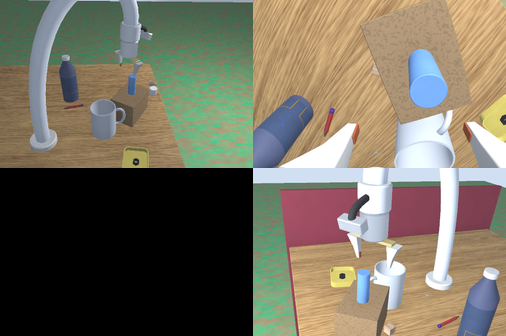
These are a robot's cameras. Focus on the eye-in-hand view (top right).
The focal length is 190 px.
would 2 inches of forward travel leave the gripper short of the bottle
Return a boolean.
true
Is my end effector aligned on the cylinder inside 0.49 inches? Return a boolean.
false
what's the side-to-side gap from the fingers to the tray
A rough figure will do.
About 7 inches to the right, I think.
Distance of the tray from the lens? A rough figure will do.
13 inches from the camera.
What's the distance from the claw tips to the pencil? A rough figure will do.
The pencil is 11 inches away.
